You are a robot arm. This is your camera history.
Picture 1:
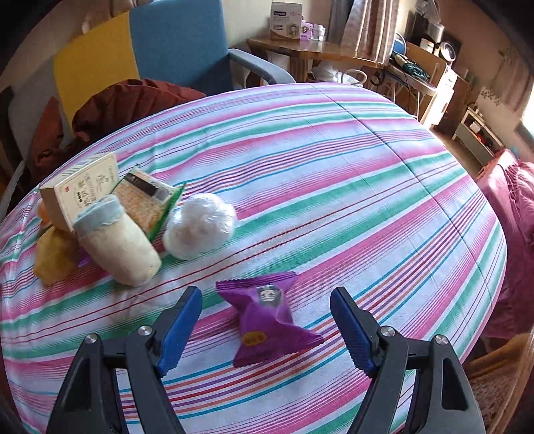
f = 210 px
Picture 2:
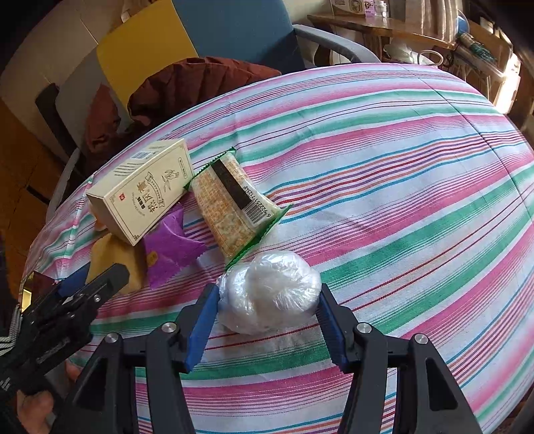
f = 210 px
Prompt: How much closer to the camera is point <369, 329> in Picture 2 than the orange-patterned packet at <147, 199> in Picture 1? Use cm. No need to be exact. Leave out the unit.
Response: 9

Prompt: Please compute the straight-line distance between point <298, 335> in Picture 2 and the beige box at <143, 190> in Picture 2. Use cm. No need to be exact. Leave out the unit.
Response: 15

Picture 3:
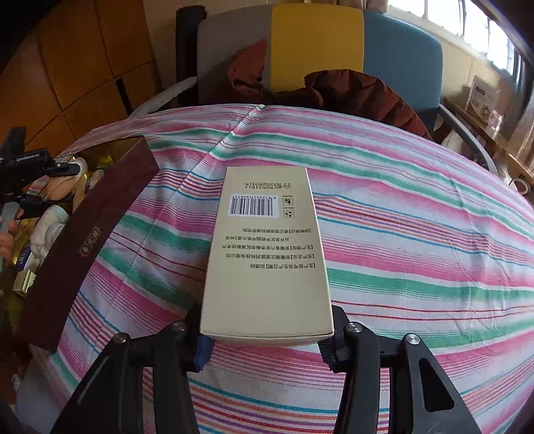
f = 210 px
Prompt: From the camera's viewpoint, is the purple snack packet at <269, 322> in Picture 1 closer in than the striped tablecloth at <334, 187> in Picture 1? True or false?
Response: True.

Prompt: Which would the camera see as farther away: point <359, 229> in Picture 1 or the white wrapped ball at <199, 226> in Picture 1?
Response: point <359, 229> in Picture 1

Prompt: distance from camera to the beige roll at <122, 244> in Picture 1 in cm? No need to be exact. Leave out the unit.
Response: 12

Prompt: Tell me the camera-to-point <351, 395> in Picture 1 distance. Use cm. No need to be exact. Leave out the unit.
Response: 11

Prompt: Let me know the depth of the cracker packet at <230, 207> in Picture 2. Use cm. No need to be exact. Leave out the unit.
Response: 14

